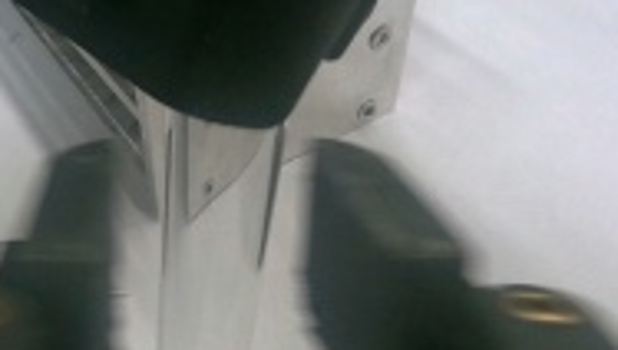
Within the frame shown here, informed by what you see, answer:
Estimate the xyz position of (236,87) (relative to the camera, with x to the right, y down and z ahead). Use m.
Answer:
(-0.007, -0.008, 0.068)

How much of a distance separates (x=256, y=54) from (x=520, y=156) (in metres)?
0.21

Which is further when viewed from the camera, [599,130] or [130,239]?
[599,130]

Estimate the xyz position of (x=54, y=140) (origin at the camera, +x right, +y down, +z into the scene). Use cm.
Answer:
(-9.5, -1.3, 25.9)

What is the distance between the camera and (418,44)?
310 mm

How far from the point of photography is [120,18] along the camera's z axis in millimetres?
67

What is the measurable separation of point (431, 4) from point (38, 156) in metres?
0.18

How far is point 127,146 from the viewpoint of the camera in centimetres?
24.6

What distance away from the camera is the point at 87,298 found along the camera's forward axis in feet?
0.25

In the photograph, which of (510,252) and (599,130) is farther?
(599,130)

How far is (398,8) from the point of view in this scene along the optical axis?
24.5cm

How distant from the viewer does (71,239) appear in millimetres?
80

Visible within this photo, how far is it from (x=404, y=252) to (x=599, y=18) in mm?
279

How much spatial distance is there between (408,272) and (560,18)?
274 mm

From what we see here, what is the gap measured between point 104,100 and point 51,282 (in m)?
0.18

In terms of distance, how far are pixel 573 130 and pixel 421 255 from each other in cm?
21.3

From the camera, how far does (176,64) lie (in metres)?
0.07

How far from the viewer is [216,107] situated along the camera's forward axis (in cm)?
6.9

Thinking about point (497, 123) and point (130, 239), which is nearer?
point (130, 239)

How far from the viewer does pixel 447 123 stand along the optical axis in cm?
27.6

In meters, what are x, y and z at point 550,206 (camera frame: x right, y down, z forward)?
(0.075, 0.011, 0.249)
